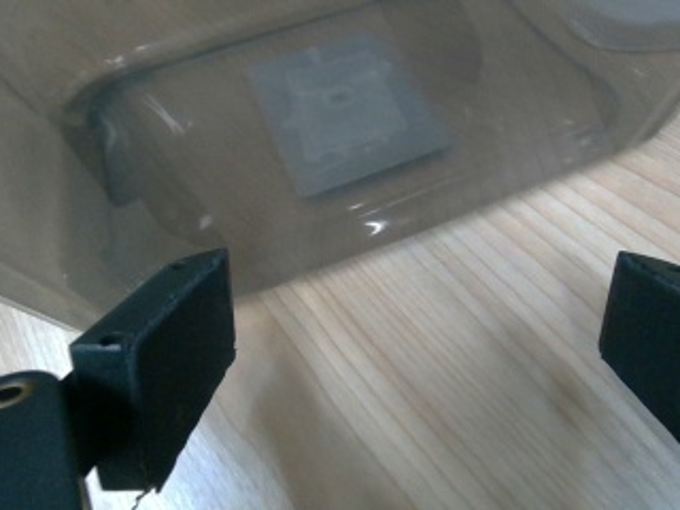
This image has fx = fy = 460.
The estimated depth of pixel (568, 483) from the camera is 9 centimetres.
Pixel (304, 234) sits 14 centimetres from the camera.
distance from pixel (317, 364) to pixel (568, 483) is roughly 6 centimetres
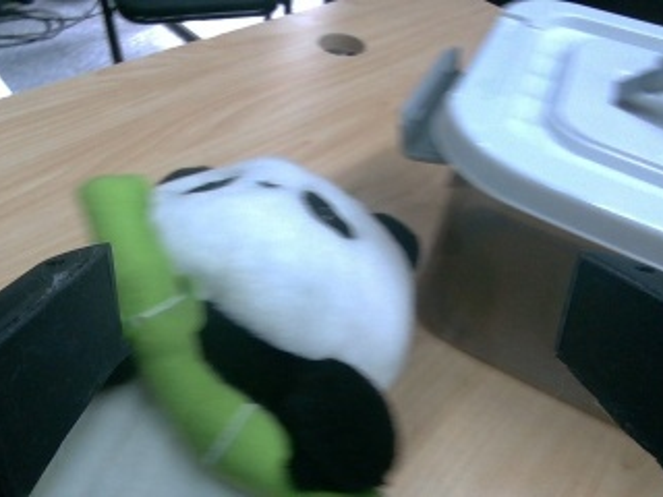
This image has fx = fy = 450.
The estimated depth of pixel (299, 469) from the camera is 12 centimetres.
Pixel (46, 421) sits 6 centimetres from the camera.
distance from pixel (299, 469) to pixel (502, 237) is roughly 13 centimetres
